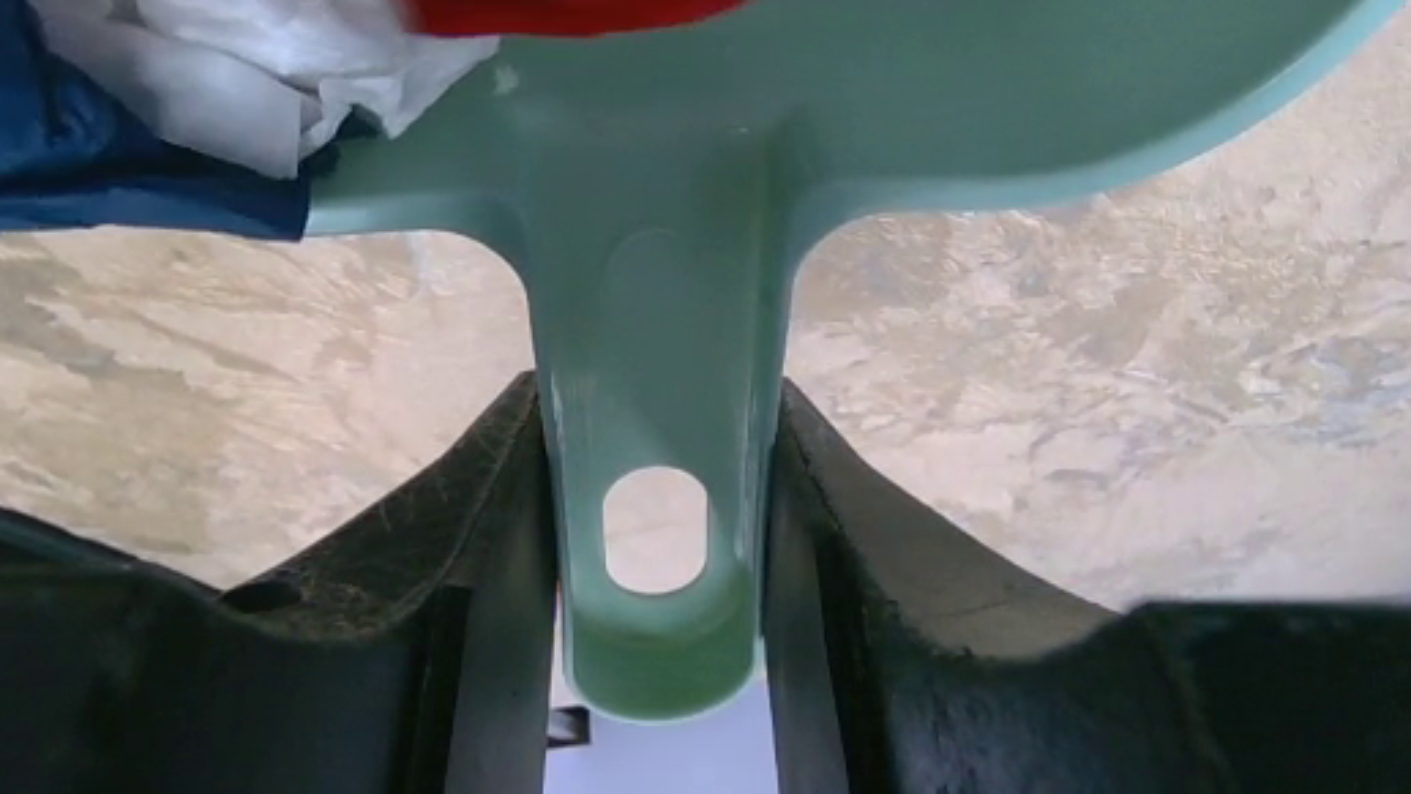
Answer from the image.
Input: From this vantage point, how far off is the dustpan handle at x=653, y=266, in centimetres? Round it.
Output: roughly 11cm
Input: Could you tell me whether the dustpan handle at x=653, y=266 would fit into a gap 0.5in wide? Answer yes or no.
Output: no
